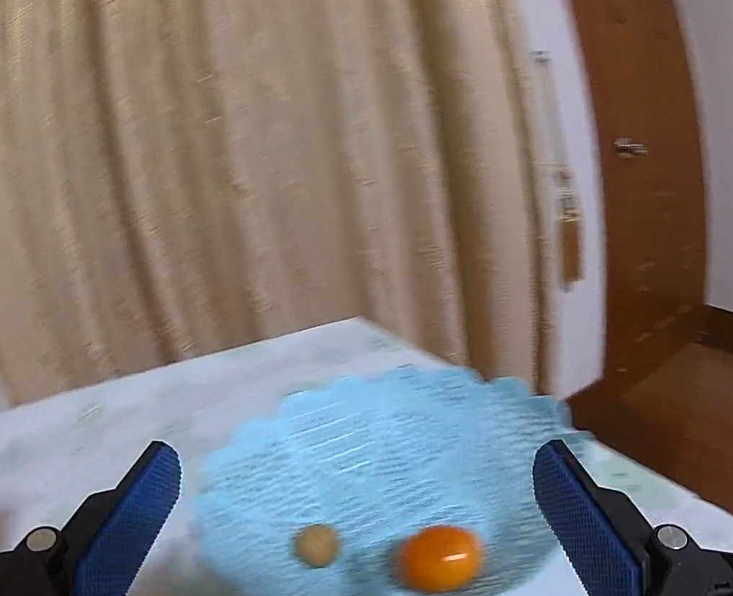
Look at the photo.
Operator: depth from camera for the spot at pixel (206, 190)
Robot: I'd estimate 28.2 inches.
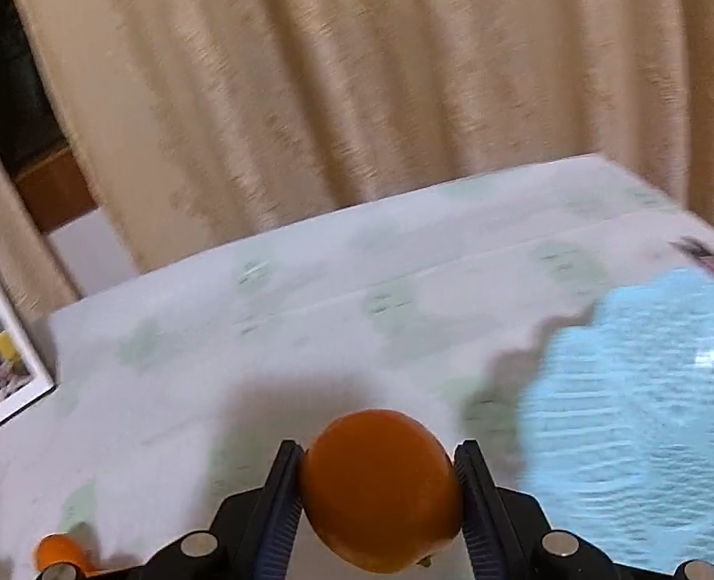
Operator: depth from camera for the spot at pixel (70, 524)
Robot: I'd estimate 9.9 inches.
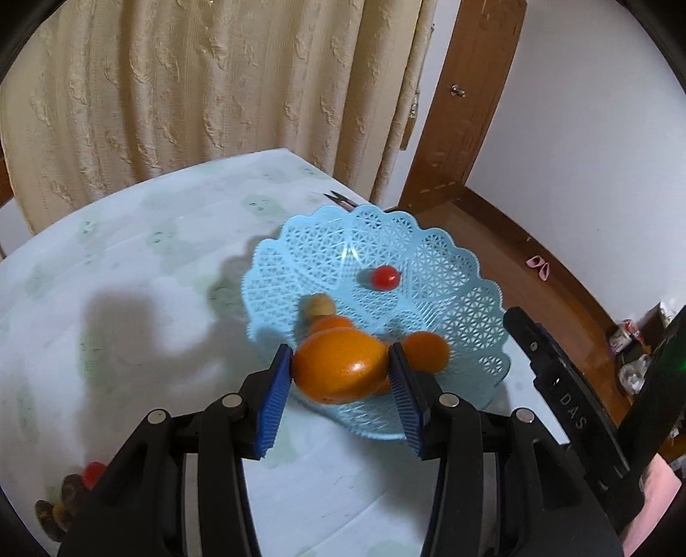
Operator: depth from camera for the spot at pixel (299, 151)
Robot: I'd estimate 28.3 inches.
